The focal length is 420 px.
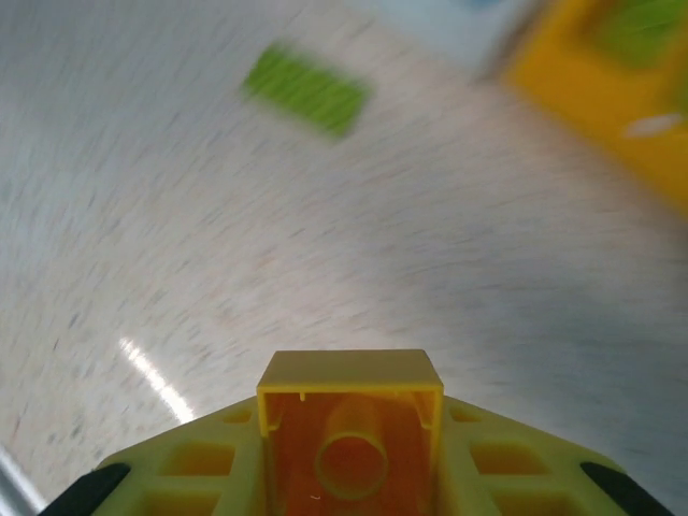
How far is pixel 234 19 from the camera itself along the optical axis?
0.814ft

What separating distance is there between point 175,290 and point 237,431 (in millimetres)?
167

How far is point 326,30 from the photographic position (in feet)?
0.80

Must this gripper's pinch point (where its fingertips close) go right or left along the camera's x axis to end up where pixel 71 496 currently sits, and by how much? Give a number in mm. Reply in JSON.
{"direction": "left", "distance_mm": 38}

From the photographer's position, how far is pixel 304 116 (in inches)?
8.91

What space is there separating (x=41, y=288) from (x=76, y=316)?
2.6 centimetres

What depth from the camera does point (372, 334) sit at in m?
0.21

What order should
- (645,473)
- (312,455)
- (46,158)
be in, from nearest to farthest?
1. (312,455)
2. (645,473)
3. (46,158)

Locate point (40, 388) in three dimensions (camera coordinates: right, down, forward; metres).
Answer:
(-0.160, 0.066, 0.218)

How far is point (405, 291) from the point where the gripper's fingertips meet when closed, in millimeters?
129

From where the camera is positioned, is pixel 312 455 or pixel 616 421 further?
pixel 616 421

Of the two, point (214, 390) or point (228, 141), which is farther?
point (228, 141)

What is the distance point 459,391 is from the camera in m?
0.21

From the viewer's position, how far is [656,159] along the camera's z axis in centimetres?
18.8

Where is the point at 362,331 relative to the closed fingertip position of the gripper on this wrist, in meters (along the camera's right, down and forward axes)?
(0.007, 0.001, 0.122)

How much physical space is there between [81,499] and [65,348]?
20.2 cm

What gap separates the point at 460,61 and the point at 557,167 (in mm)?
77

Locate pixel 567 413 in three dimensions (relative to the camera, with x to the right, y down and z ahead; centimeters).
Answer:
(10.8, 7.4, 20.4)

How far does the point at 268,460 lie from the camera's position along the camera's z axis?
64mm

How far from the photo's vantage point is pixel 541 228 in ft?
0.72

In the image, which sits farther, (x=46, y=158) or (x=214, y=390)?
(x=46, y=158)

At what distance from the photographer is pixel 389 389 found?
0.240 feet

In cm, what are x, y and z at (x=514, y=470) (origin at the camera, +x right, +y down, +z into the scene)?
(2.7, 3.3, 6.6)

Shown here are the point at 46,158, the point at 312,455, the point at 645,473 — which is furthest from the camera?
the point at 46,158

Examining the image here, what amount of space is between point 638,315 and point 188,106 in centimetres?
26.6

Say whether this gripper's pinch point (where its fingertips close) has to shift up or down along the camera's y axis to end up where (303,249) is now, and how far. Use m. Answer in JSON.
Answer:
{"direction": "up", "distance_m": 0.041}

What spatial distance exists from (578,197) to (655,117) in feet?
0.16
